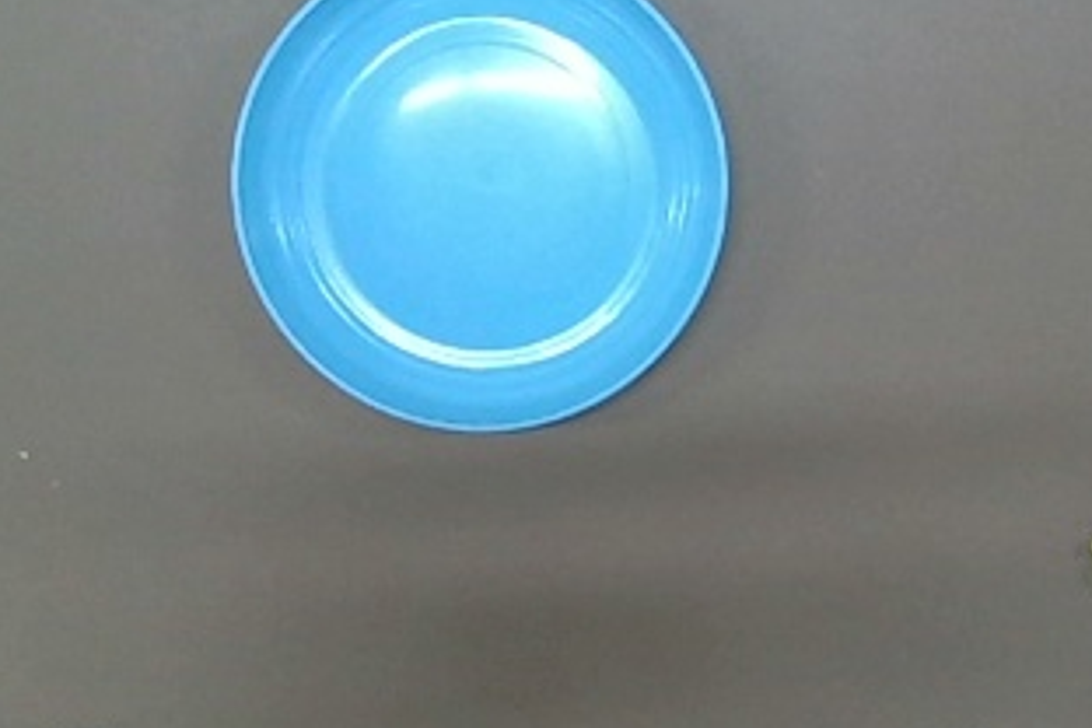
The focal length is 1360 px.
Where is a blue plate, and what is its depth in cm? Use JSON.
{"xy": [477, 152], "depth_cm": 55.9}
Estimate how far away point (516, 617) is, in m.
0.579
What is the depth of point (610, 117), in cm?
55.6
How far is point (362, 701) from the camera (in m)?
0.582
